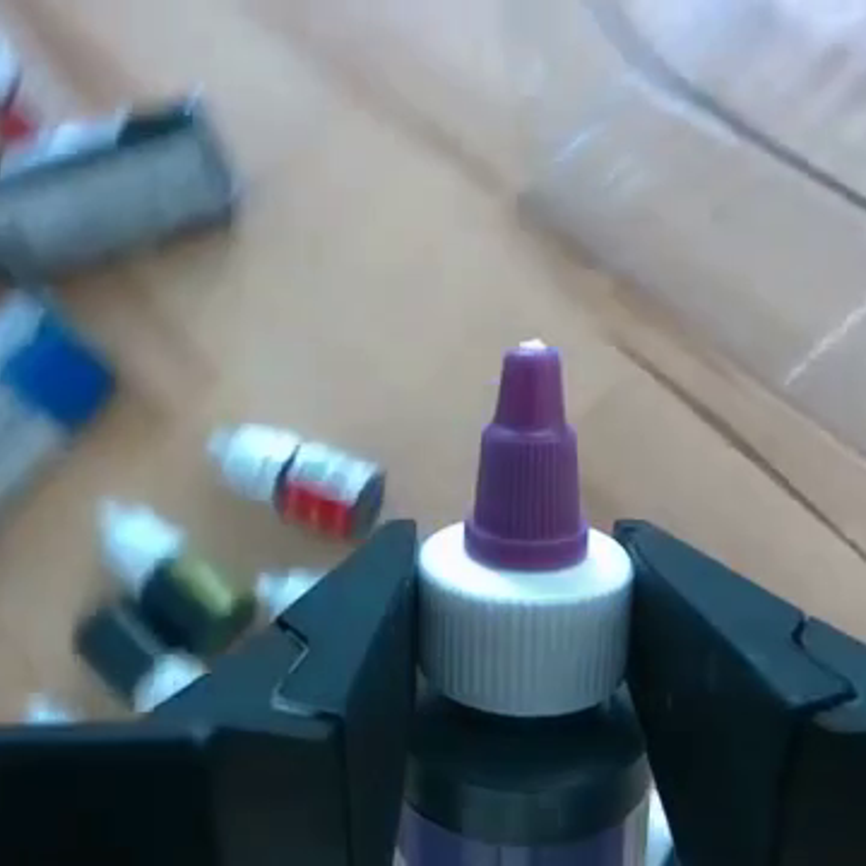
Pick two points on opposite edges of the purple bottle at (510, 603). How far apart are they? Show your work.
Actual size ~ 2.3 cm
Opposite edges: (419, 603), (629, 603)
Size in pixels = 629 - 419 = 210 px
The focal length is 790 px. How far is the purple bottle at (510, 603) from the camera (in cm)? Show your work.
Depth = focal length * actual size / size in pixels = 790 * 2.3 / 210 = 8.7 cm
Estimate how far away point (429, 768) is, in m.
0.085
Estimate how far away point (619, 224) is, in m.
0.242
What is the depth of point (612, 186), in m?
0.248
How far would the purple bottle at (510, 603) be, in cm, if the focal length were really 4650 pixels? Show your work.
Depth = focal length * actual size / size in pixels = 4650 * 2.3 / 210 = 50.9 cm
